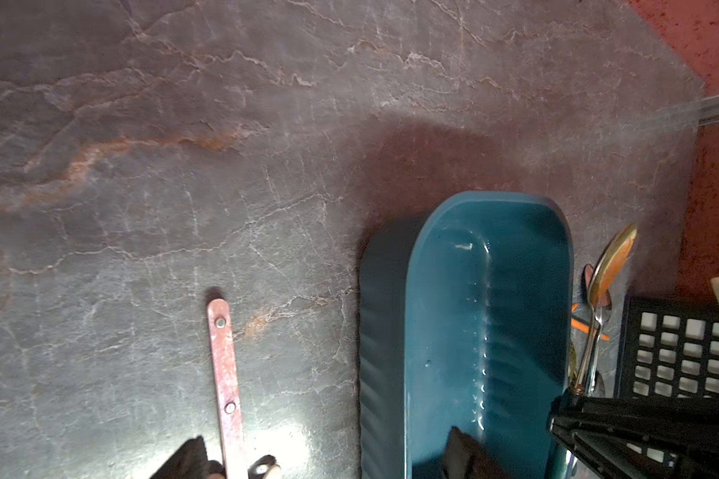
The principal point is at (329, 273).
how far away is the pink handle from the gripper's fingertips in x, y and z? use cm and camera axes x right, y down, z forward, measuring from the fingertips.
(-5.6, 0.1, 7.8)
